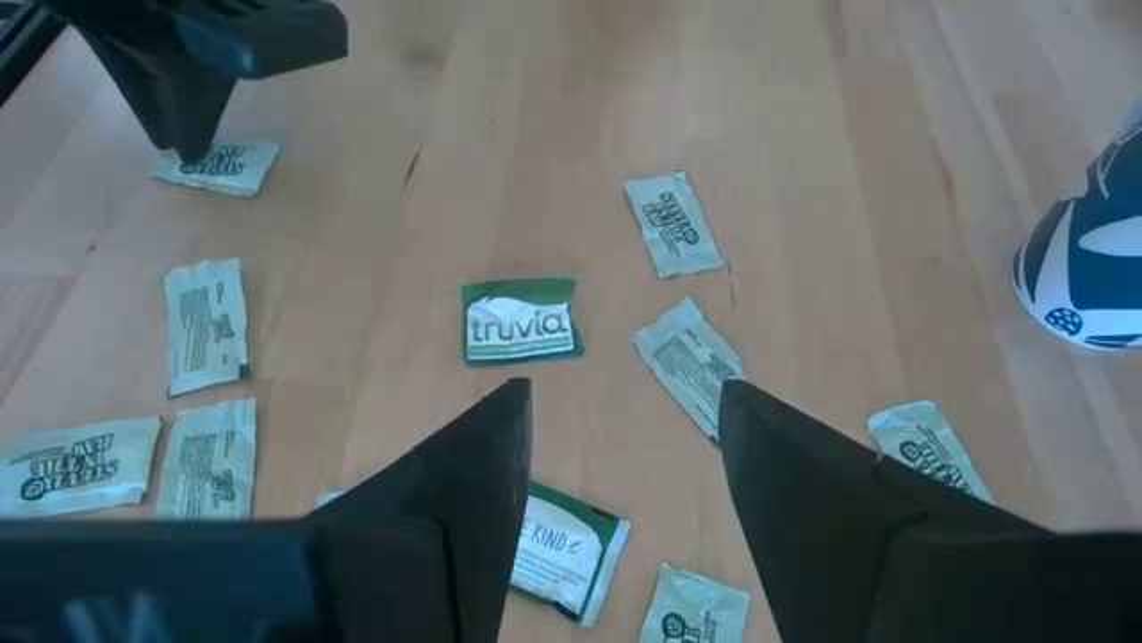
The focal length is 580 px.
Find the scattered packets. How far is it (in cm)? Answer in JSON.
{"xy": [520, 322], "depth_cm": 25.7}
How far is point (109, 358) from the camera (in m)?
0.245
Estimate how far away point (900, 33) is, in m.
0.375
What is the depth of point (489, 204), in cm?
29.4
